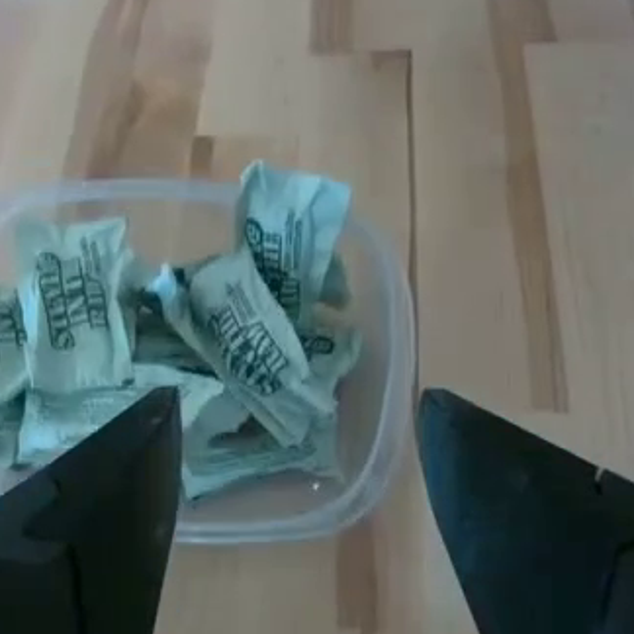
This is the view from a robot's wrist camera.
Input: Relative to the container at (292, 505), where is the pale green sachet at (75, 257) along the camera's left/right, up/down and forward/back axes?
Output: left by 62 mm, up by 73 mm, back by 6 mm
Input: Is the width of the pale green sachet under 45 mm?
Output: yes
